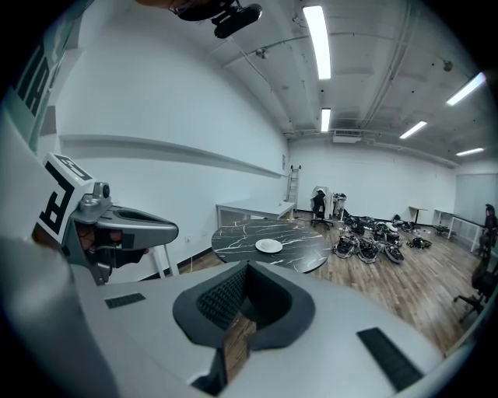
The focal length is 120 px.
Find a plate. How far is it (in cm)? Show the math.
Location: (270, 246)
Opposite edges: (255, 246), (282, 246)
Size in the image = 282 − 255 = 27 px
Real size ≈ 15.5 cm
Depth = focal length × real size / size in the image = 120 × 15.5 / 27 = 68.9 cm
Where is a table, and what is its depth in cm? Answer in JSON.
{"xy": [234, 237], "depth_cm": 76.5}
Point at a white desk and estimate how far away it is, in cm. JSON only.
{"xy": [249, 209], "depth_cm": 150.3}
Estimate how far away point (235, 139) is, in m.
1.787
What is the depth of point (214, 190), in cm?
171.8
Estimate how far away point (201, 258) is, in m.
1.512
